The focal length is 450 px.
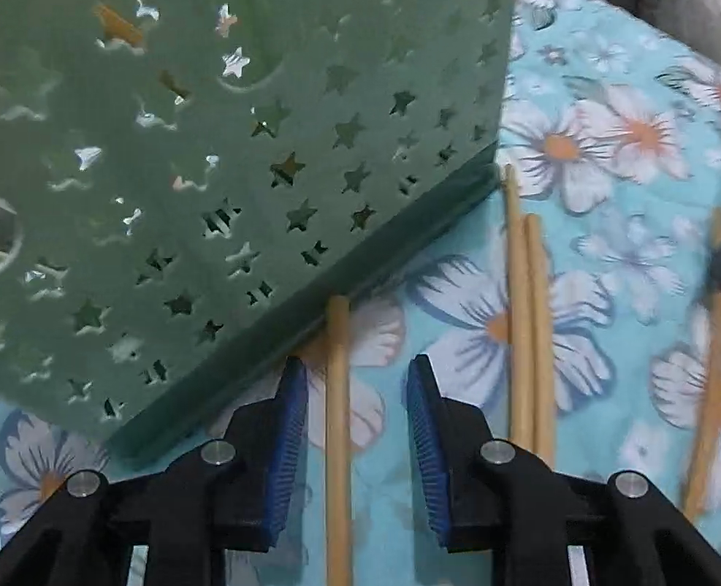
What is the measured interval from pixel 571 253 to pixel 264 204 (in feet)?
0.361

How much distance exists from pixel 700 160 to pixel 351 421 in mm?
198

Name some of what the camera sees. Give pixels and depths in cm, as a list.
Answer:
- flowered cloth (612, 146): 17.3 cm
- chopstick (338, 453): 12.2 cm
- green star-holed holder (210, 88): 7.0 cm

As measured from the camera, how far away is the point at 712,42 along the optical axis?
0.761 meters

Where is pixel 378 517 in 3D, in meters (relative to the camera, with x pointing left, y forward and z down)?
(-0.005, 0.112, 0.062)

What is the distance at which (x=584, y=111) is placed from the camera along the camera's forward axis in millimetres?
187

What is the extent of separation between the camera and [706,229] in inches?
5.76

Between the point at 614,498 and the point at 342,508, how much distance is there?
7.3 centimetres

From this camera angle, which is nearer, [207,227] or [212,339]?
[207,227]

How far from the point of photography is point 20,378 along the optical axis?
0.079 m

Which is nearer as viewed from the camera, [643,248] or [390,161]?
[390,161]

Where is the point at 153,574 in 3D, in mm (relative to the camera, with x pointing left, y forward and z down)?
(30, 52, 42)

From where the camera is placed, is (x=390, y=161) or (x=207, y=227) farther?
(x=390, y=161)

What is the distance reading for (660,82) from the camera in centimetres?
19.5

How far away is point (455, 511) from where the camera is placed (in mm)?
71

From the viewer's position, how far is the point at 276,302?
0.420 ft

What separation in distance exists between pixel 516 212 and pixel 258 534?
0.445 ft

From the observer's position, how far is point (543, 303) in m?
0.135
